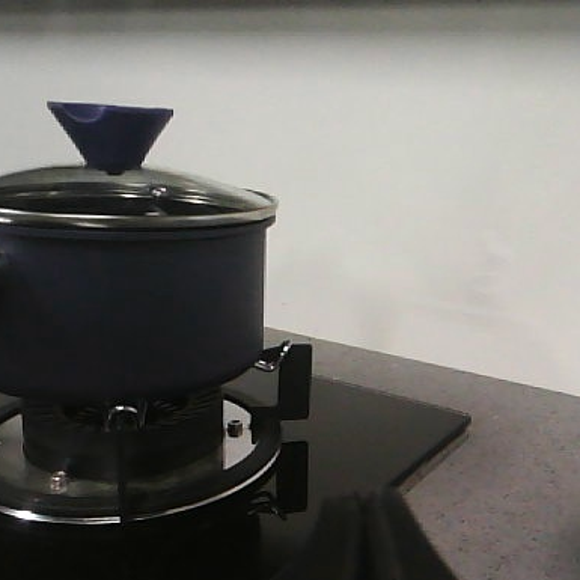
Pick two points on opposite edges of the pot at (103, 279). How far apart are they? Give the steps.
Real size: about 14.5 cm
Edges: (69, 401), (87, 104)
Size in pixels = sqrt((87 - 69)^2 + (401 - 104)^2) = 298 px
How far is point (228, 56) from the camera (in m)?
0.658
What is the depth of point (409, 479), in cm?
43.1
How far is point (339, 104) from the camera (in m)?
0.616
